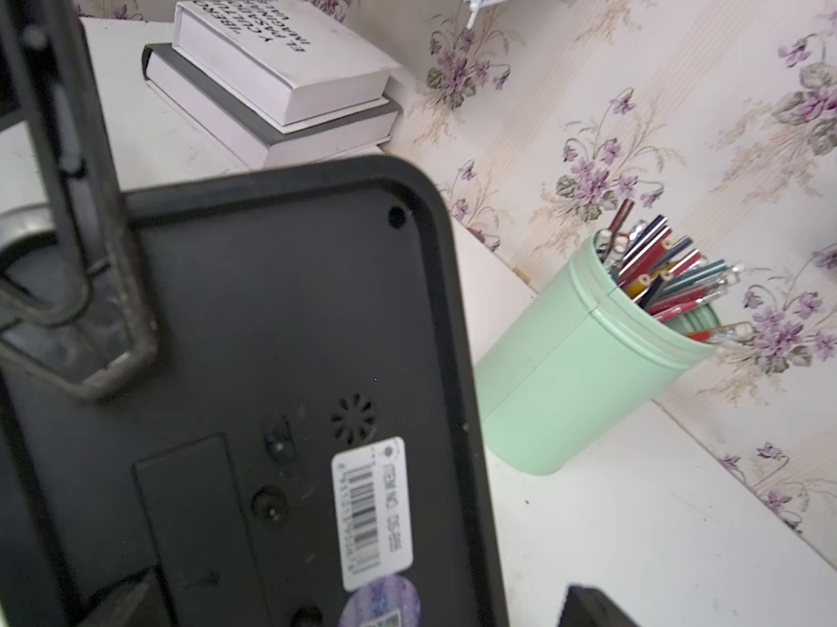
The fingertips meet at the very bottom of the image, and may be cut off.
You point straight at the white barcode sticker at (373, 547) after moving 0.4 centimetres to the right and 0.2 centimetres up.
